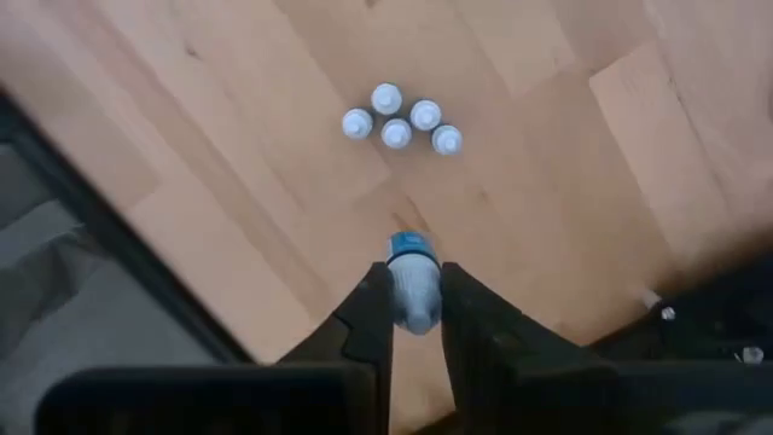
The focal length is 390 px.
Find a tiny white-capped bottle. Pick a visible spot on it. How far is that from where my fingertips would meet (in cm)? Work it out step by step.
Where the fingertips would meet: pixel (425, 285), depth ~ 10.9 cm
Tiny white-capped bottle: pixel (425, 110), depth ~ 22.3 cm
Forward = object depth - fingertip depth = 22.3 - 10.9 = 11.4 cm
Right of the fingertips ~ 1.2 cm
Down from the fingertips ~ -8.0 cm
Distance = sqrt(forward**2 + right**2 + down**2) = sqrt(11.4**2 + 1.2**2 + (-8.0)**2) = 14.0 cm
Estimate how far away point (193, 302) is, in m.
0.312
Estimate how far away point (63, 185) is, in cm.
27.8
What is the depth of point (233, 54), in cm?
25.2
